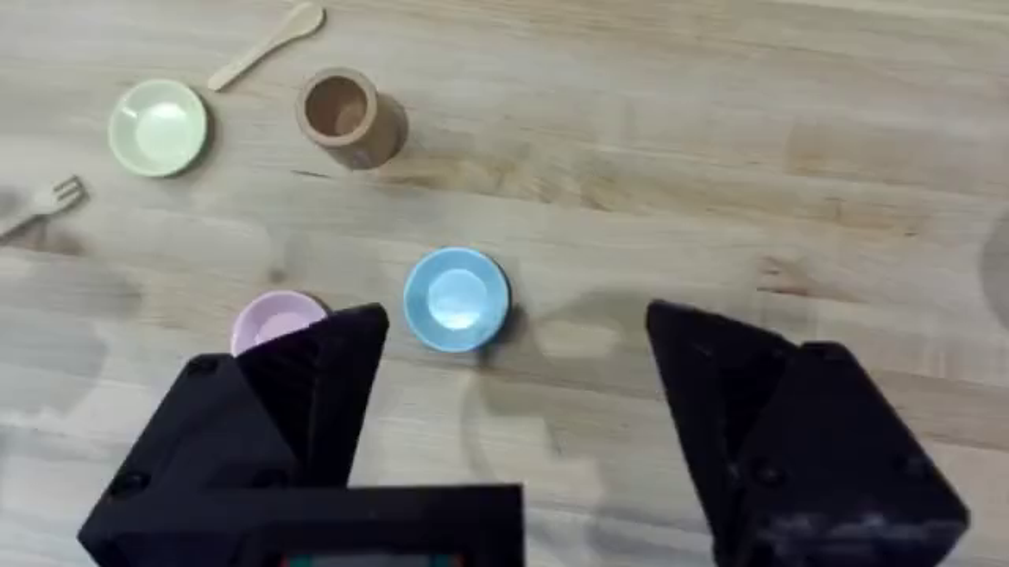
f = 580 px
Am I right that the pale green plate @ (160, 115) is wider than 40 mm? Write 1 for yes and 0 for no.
1
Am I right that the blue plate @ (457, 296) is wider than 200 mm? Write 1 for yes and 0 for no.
0
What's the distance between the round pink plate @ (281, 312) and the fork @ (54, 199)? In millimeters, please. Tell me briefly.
About 215 mm apart.
